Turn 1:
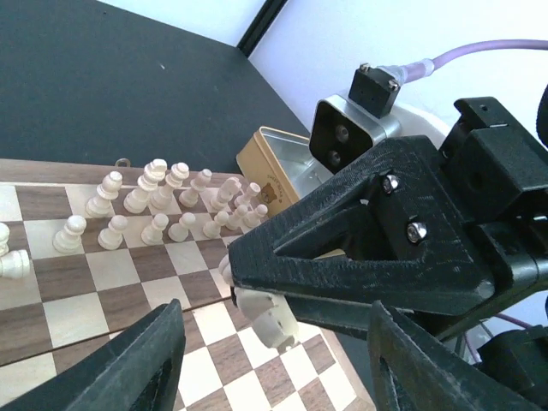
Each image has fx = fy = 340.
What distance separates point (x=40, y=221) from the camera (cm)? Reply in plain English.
About 22.3 centimeters.
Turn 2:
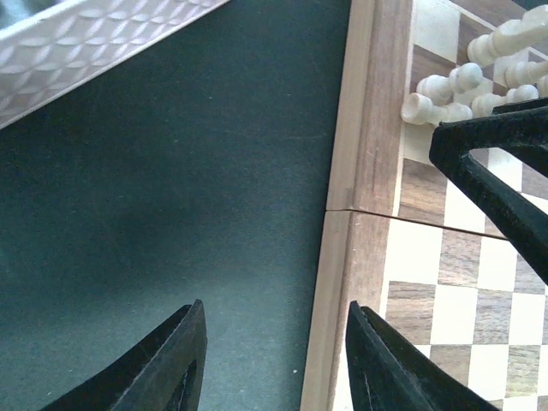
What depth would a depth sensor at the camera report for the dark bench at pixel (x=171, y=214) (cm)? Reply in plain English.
Roughly 14.3 centimeters.
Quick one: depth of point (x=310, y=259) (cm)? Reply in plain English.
Estimated at 16.8 centimeters.
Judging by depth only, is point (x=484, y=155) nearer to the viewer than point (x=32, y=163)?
no
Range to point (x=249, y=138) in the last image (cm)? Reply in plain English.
Estimated at 15.7 centimeters.
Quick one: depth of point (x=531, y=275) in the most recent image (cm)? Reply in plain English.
Somewhere near 19.8 centimeters.
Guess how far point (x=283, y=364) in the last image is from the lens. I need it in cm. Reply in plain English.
16.0 centimeters or so.
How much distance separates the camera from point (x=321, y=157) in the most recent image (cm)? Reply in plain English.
It's about 17.2 centimeters away.
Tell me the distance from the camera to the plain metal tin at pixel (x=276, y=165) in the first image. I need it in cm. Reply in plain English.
42.2 centimeters or so.
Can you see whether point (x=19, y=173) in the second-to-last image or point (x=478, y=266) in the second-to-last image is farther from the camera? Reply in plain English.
Point (x=19, y=173) in the second-to-last image, I'd say.
